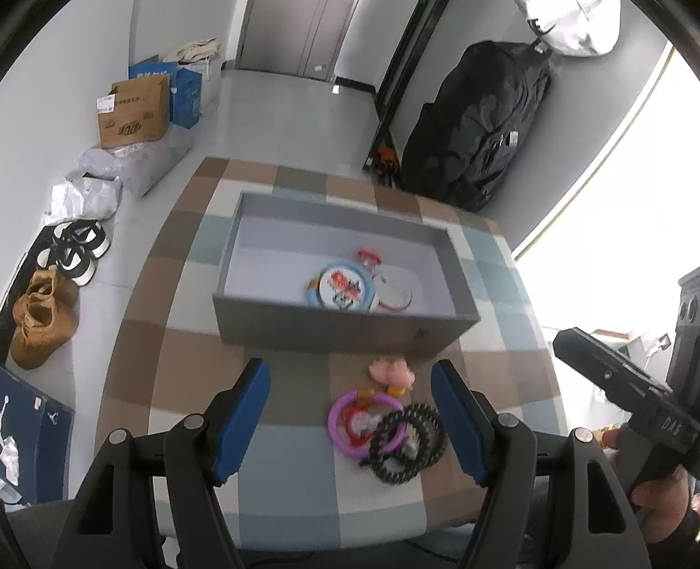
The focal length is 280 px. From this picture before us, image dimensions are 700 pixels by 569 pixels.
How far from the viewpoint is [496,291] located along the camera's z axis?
0.316m

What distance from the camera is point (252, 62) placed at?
1.737m

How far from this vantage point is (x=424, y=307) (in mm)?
262

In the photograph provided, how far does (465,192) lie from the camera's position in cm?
52.0

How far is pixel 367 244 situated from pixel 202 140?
1.192 metres

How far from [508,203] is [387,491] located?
1.852ft

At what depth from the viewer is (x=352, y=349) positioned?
0.208 m

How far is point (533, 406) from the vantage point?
0.231 metres

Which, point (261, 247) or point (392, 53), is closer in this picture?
point (261, 247)

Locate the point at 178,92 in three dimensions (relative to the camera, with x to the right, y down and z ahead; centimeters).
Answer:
(-69.2, -78.7, 79.4)

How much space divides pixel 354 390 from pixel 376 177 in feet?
3.652

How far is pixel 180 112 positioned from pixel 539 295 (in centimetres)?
147.0

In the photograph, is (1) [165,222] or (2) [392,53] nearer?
(1) [165,222]

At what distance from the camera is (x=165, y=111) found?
0.733 metres

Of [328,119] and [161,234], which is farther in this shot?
[328,119]

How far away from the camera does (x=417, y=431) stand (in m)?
0.175

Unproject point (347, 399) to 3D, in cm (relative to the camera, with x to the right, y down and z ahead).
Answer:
(-0.1, 7.8, 18.3)

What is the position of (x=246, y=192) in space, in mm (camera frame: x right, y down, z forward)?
(-78, -70, 197)

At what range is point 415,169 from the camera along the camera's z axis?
600 millimetres

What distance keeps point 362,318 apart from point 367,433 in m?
0.078

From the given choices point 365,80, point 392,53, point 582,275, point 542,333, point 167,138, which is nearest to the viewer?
point 542,333

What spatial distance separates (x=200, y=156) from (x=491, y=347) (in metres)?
1.185

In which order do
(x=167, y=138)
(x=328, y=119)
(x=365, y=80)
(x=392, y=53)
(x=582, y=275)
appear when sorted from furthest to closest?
(x=365, y=80) > (x=392, y=53) > (x=328, y=119) > (x=167, y=138) > (x=582, y=275)
